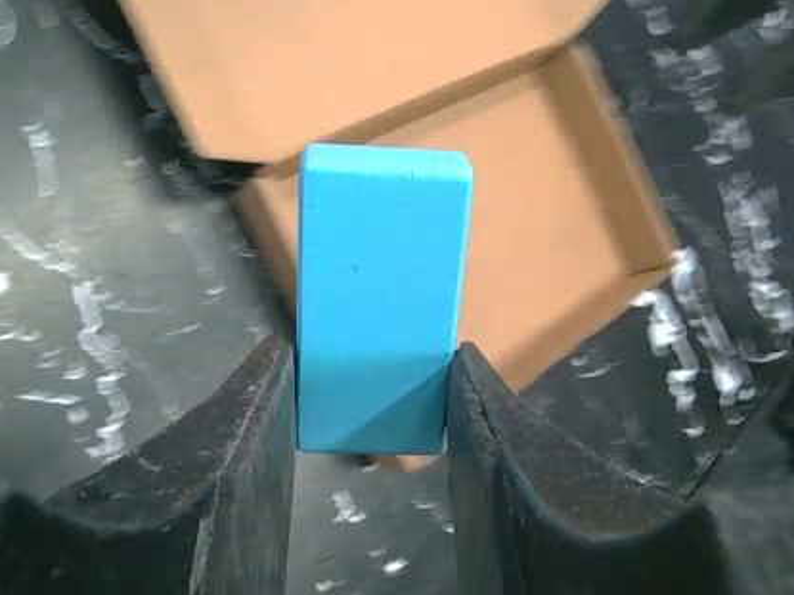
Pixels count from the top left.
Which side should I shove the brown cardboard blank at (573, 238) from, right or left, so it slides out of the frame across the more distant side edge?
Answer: right
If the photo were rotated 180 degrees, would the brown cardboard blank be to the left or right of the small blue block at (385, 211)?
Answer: left
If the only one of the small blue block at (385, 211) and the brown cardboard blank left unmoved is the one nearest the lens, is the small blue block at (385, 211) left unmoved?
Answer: yes
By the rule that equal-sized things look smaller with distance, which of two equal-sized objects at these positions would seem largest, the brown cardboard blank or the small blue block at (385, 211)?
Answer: the small blue block
